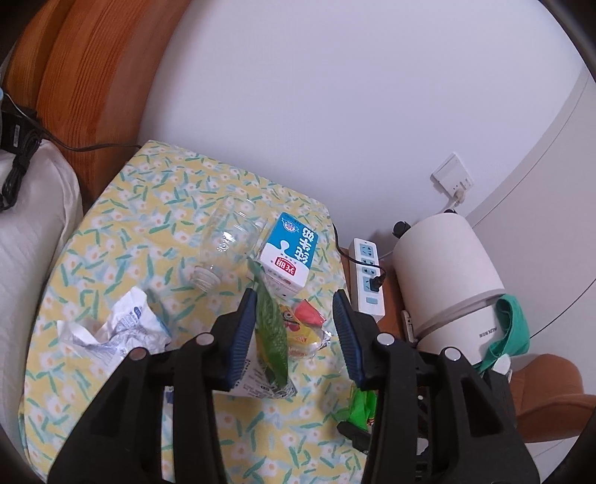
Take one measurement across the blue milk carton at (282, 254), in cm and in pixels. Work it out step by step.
Real span: about 6.5 cm
Edge pixels: (263, 246), (311, 266)
Span in the image = sqrt((311 - 263)^2 + (266 - 246)^2) = 52 px
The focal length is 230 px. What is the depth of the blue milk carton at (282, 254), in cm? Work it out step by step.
Depth = focal length * real span / span in the image = 230 * 6.5 / 52 = 28.8 cm
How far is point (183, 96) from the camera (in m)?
0.303
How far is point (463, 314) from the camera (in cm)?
30.6
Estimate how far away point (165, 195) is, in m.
0.271
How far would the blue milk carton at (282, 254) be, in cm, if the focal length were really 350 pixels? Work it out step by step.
Depth = focal length * real span / span in the image = 350 * 6.5 / 52 = 43.8 cm
